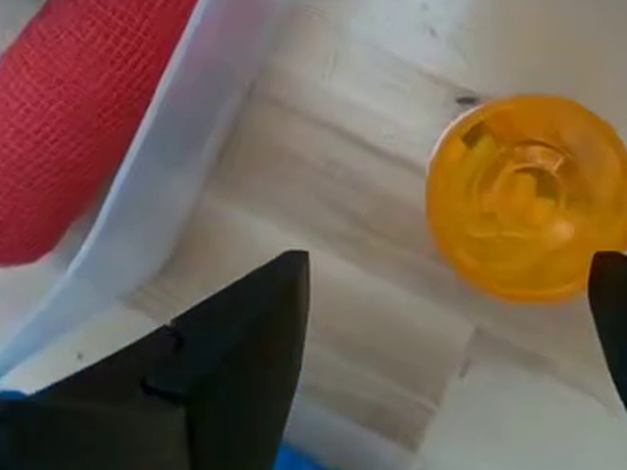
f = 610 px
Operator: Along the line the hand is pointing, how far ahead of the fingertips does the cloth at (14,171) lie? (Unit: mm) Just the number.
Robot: 45
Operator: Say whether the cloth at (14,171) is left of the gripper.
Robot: Yes
